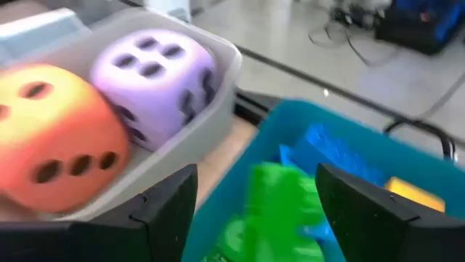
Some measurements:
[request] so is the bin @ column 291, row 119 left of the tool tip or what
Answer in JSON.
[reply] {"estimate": false}
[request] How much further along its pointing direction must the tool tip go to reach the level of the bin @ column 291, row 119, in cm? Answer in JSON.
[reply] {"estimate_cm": 7.7}
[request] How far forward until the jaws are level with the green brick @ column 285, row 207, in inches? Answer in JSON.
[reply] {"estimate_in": 0.5}
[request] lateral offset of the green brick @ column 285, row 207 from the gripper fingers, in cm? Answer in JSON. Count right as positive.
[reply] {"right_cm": 1.9}
